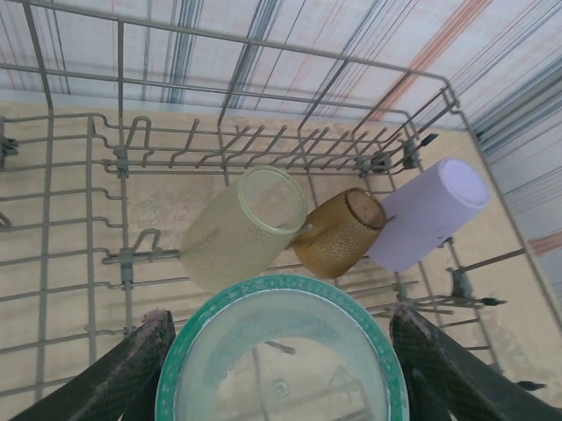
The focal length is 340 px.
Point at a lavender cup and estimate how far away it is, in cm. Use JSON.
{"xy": [427, 214], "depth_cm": 33.6}
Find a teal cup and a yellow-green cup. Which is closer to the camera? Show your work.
Teal cup: pixel (279, 355), depth ≈ 8.7 cm
Yellow-green cup: pixel (241, 230), depth ≈ 24.5 cm
Depths: 8.7 < 24.5
Closer to the camera: teal cup
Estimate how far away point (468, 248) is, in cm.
54.9
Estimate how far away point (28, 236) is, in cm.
32.2
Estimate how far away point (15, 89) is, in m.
0.394
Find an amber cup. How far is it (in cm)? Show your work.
Pixel: (339, 233)
Edge pixels: (304, 266), (373, 197)
Size in the image = √((373 - 304)² + (266 - 197)²) = 98 px
True size ≈ 9.7 cm
Distance from the camera = focal length · true size / size in the image = 340 · 9.7 / 98 = 33.7 cm
